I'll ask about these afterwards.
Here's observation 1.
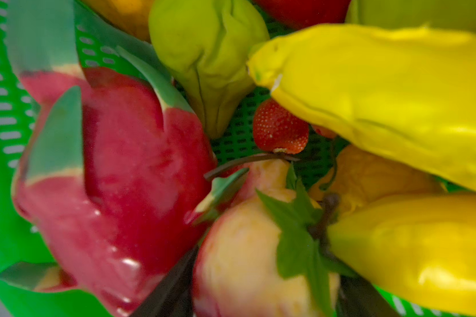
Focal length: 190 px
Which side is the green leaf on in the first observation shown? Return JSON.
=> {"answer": "right"}
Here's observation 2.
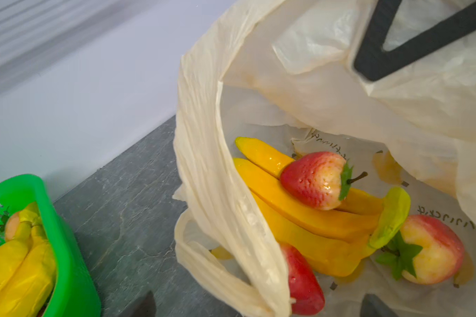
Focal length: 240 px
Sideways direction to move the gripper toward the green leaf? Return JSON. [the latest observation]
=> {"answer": "right"}
